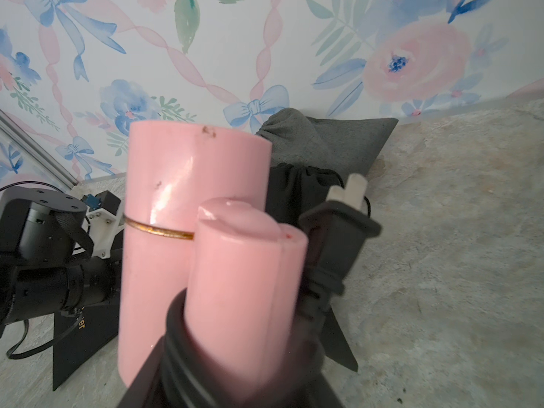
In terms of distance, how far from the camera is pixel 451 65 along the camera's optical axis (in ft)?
1.408

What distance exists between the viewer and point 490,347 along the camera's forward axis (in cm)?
30.3

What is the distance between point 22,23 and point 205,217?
0.669m

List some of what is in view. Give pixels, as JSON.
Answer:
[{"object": "black cord", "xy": [200, 369]}]

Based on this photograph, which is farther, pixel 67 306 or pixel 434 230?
pixel 434 230

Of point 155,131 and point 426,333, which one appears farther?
point 426,333

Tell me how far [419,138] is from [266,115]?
284 mm

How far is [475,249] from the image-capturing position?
36.6 cm

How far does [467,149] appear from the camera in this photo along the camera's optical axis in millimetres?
466

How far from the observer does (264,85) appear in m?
0.464

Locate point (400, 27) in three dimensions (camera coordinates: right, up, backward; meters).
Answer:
(0.180, 0.237, -0.397)

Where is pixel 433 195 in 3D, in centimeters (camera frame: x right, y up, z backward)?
(24.1, 1.1, -42.7)

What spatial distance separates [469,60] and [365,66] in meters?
0.140

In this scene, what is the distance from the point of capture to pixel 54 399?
1.175 feet

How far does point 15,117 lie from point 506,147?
3.562 ft

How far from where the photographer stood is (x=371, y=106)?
1.579 feet

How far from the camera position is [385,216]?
424 millimetres

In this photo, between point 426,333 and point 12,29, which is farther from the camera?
point 12,29
